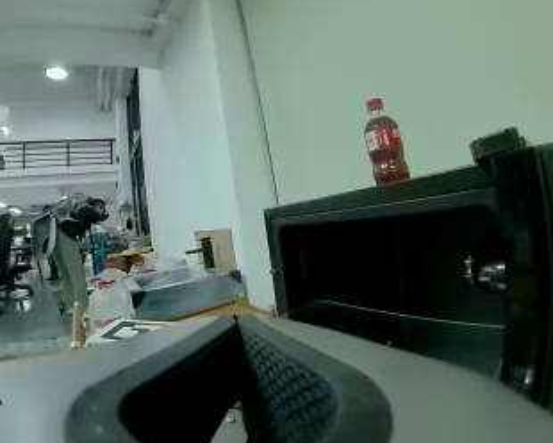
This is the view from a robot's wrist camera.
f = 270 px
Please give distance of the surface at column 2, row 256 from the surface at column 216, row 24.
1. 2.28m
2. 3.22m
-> 2. 3.22m
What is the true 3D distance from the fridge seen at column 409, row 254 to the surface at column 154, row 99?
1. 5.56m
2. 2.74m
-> 2. 2.74m
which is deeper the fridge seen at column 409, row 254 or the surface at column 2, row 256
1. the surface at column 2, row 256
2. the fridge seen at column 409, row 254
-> 1. the surface at column 2, row 256
